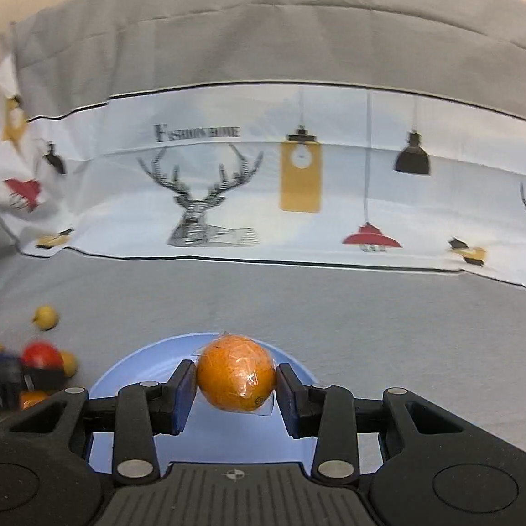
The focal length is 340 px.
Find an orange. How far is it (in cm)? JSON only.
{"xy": [235, 372], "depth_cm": 13.2}
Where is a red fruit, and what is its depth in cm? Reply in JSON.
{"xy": [40, 355], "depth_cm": 28.4}
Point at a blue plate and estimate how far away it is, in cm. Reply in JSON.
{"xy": [215, 435], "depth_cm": 24.6}
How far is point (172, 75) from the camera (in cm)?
42.8
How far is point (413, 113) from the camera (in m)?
0.40
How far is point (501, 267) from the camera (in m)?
0.36
